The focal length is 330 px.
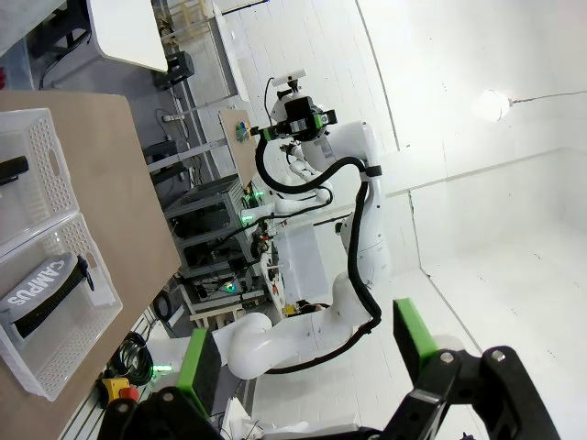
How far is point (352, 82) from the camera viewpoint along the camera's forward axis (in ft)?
12.82

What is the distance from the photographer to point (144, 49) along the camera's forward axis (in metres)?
1.09

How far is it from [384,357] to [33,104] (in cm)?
364.4

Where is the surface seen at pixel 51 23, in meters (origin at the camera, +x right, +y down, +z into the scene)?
(-1.385, -1.151, 1.265)

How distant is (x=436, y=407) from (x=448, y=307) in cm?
429.4

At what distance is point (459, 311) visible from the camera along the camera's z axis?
3.65m

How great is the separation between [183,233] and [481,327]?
327.1 centimetres

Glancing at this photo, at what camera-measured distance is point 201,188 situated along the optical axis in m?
2.92

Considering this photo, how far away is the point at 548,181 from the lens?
4188 millimetres

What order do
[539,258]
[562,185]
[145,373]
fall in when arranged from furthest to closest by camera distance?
[562,185]
[539,258]
[145,373]

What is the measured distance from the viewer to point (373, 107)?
4003mm

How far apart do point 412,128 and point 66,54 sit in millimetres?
3912

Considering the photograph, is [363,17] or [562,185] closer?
[363,17]

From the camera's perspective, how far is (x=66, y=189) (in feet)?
1.71

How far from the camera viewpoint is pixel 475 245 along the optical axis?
4621 millimetres

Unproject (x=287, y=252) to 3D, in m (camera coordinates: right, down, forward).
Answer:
(-0.060, 0.225, 2.730)

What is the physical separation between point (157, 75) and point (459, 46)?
377.3 centimetres

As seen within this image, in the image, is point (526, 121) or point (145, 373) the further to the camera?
point (526, 121)

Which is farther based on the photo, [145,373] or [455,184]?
[455,184]

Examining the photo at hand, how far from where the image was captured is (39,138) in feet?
1.59

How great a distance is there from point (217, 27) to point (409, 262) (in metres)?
4.02

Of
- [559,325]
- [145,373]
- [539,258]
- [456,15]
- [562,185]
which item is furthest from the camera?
[562,185]

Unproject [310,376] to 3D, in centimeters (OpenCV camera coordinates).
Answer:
(17.5, 169.4, 347.3)
